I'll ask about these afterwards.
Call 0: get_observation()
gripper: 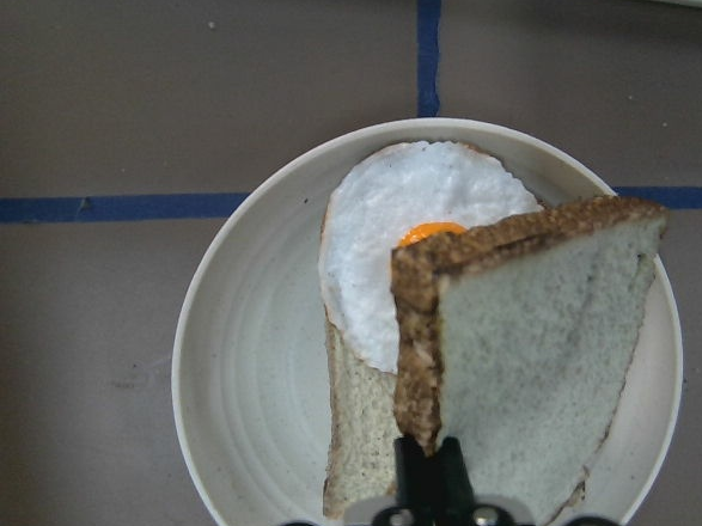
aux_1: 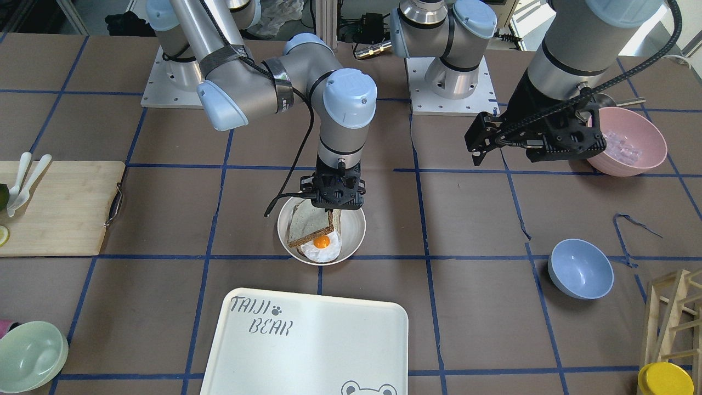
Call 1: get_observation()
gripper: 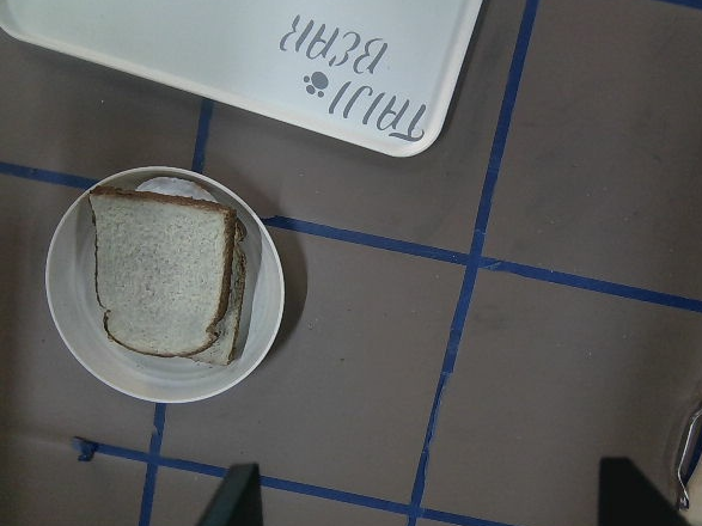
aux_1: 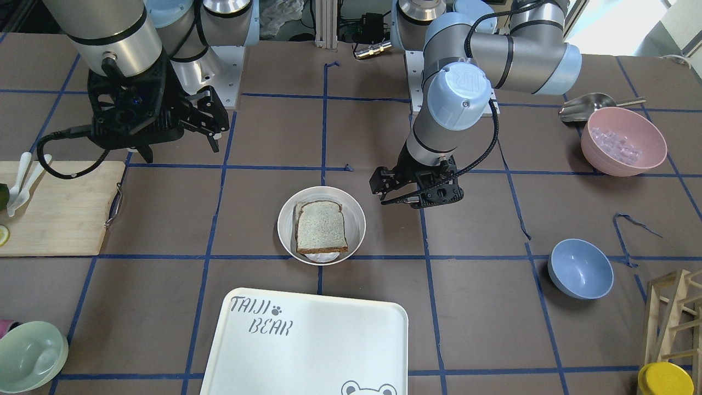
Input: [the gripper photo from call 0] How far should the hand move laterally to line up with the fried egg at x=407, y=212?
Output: Left 0.4 cm
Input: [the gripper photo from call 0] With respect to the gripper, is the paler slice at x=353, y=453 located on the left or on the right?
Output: Left
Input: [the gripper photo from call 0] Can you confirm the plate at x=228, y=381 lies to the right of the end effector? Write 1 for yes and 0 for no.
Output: 0
